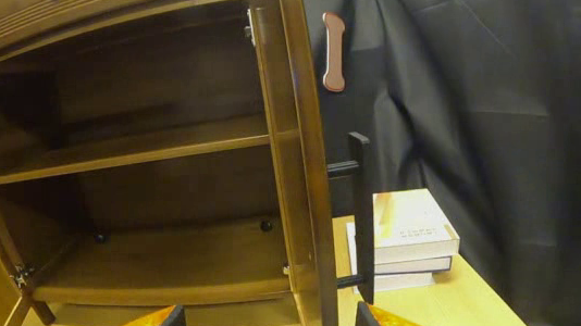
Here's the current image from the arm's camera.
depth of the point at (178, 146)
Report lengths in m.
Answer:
0.426
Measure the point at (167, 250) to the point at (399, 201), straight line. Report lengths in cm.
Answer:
51.8
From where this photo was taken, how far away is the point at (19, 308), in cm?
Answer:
44.3
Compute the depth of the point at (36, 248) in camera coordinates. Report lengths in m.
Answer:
0.538
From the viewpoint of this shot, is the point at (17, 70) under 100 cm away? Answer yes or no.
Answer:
Yes.
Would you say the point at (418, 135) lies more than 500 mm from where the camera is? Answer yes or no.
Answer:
Yes.
